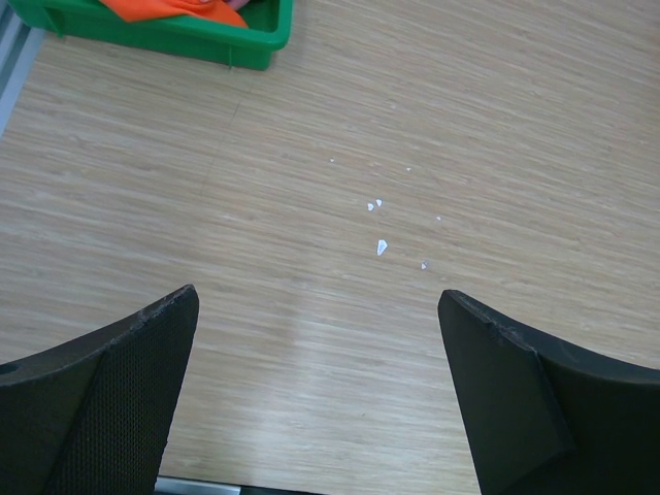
The z-distance from the camera to the point at (553,345) is 9.2 cm.
The direct distance between the point at (40,228) and the point at (89,55) works out to 16.6 cm.
distance from the point at (167,86) to the point at (416,366) is roughly 35.1 cm
Along the camera's viewing axis, the point at (89,55) is 36.7 cm out.
From where the picture was taken, the point at (167,86) is about 37.8 cm away.
The z-distance from the camera to the point at (416,366) is 37.7 cm.
When the point at (506,72) and the point at (40,228) are compared by camera distance, the farther is the point at (506,72).
The Euclidean distance from the point at (506,72) to the point at (553,345) measures 47.4 cm.
